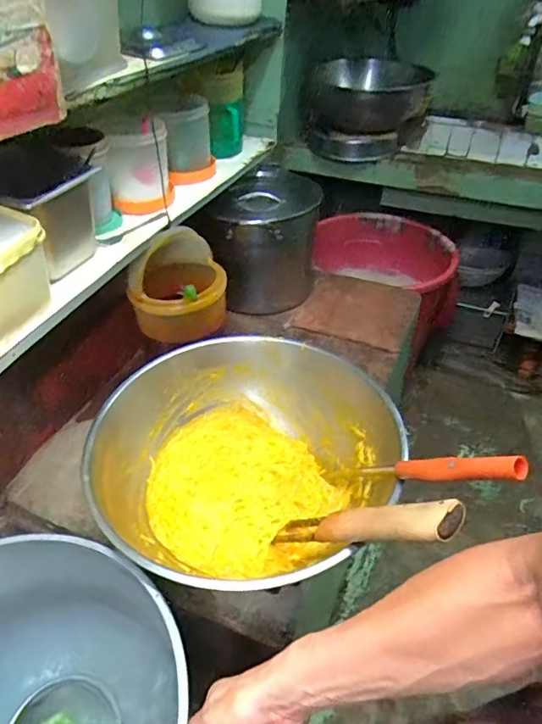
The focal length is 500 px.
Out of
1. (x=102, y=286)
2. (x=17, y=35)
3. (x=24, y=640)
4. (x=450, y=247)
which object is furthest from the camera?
(x=450, y=247)

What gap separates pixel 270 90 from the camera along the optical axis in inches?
46.02

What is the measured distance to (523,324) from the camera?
6.037 ft

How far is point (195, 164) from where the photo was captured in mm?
1070

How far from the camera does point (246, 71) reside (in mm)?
1092

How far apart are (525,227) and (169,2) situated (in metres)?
1.219

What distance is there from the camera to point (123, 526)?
68.3 centimetres

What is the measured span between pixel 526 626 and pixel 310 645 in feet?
0.558

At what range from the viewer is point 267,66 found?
3.586 feet

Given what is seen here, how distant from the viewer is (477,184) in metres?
1.468

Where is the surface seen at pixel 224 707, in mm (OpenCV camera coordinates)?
(-39, 292, 420)

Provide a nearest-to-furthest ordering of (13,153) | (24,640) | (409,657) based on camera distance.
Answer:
(409,657), (13,153), (24,640)

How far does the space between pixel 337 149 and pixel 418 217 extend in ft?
1.190

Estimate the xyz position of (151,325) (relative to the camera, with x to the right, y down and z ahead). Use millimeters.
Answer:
(-228, -69, 944)

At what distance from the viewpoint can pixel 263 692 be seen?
1.356 feet

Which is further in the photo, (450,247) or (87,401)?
(450,247)

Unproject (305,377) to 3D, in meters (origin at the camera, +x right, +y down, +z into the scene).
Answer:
(0.063, 0.029, 0.914)

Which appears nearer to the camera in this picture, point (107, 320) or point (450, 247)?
point (107, 320)

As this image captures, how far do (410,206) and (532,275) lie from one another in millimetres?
497

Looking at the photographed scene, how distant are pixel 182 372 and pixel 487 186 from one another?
1117 mm

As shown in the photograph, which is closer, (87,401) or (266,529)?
(266,529)

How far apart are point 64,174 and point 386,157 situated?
112.3 cm

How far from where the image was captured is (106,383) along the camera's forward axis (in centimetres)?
95.1
